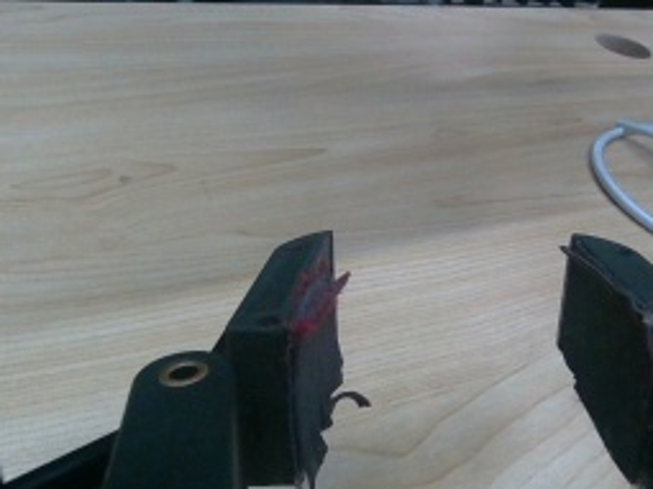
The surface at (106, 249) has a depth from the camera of 22 centimetres.
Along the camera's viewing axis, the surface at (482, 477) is 16 centimetres out.
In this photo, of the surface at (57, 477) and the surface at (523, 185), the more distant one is the surface at (523, 185).
